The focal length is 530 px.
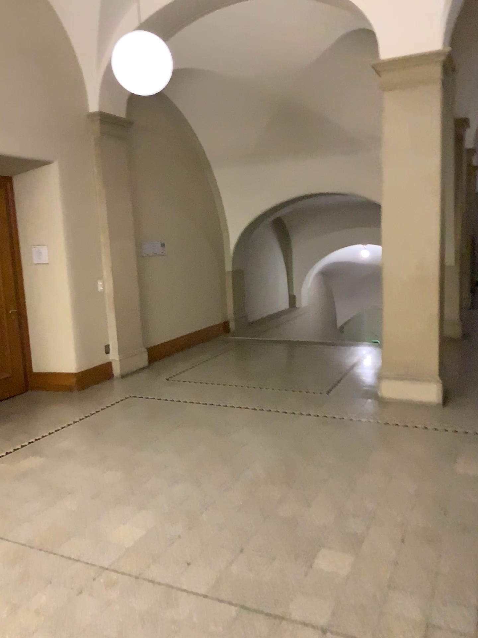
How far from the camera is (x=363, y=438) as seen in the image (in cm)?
435

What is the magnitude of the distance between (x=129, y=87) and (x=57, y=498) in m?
3.23

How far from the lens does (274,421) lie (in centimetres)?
487

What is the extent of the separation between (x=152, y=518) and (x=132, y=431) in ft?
5.12

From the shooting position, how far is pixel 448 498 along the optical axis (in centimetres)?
333

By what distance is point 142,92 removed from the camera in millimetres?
4402

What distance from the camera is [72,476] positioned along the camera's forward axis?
3898 millimetres

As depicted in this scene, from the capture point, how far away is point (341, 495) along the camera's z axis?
11.3 feet

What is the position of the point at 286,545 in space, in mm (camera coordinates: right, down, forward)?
(268, 1292, 2920)

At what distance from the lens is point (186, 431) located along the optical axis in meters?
4.72

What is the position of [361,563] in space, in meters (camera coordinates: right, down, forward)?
(0.64, 1.30, 2.73)

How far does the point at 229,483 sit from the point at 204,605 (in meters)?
1.23

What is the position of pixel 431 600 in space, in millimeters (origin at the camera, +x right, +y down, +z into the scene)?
(892, 1335, 2443)

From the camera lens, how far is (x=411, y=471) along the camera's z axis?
373 cm

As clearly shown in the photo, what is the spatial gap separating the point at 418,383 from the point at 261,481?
2.03 m

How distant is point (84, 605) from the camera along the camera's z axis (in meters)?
2.51
